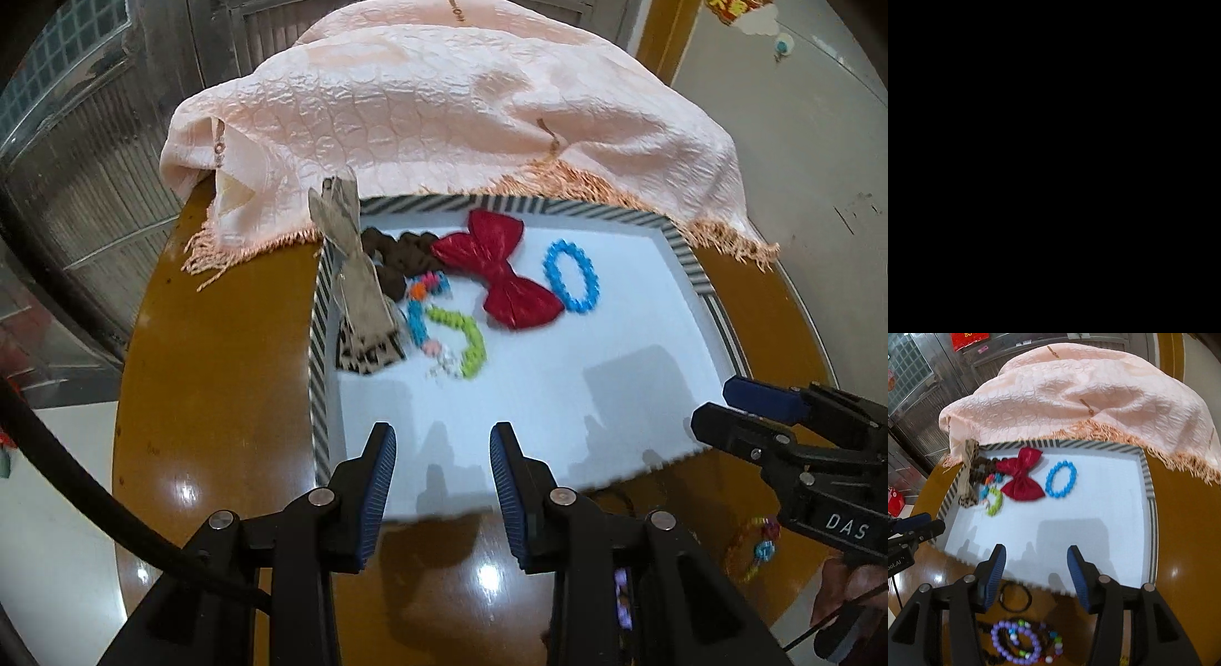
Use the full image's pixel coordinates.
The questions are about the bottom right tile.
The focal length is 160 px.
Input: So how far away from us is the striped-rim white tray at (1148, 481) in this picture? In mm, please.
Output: 198 millimeters.
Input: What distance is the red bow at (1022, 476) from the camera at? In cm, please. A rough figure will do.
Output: 25 centimeters.
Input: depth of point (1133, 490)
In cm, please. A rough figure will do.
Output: 22 centimeters.
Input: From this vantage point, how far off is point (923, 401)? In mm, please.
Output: 521 millimeters.
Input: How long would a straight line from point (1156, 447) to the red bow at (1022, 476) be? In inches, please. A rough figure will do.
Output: 11 inches.
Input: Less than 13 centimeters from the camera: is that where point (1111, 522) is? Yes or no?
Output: No.
